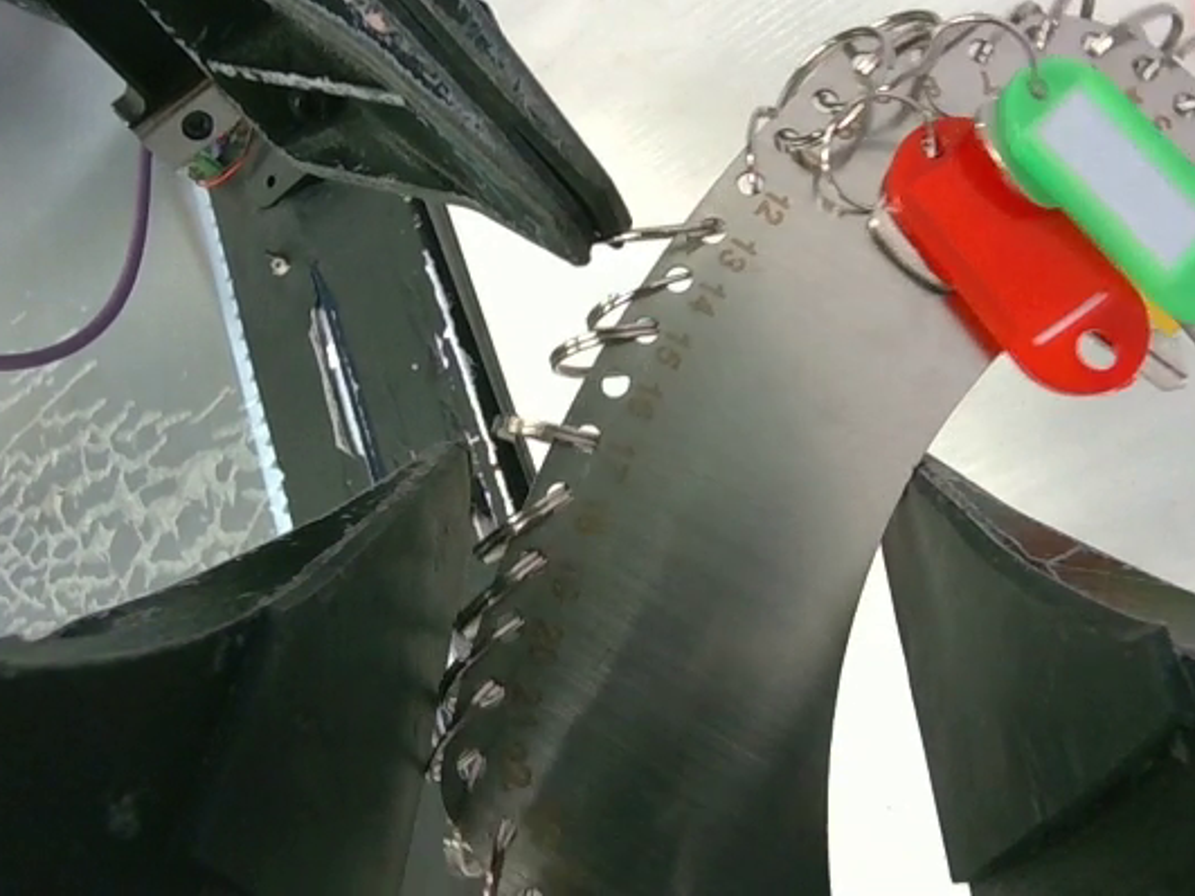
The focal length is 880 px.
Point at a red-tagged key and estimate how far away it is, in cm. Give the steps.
Position in the image: (1038, 289)
Endpoints: (898, 151), (1129, 382)
Apparent size = √((1129 - 898)² + (382 - 151)²) = 327 px
True size ≈ 4.7 cm
Distance = focal length × true size / apparent size = 880 × 4.7 / 327 = 12.6 cm
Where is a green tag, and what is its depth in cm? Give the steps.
Position in the image: (1079, 147)
Endpoints: (1087, 233), (1173, 147)
Apparent size = √((1173 - 1087)² + (233 - 147)²) = 122 px
True size ≈ 1.8 cm
Distance = focal length × true size / apparent size = 880 × 1.8 / 122 = 13.0 cm
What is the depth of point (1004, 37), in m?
0.134
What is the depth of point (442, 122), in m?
0.124
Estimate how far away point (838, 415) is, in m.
0.130
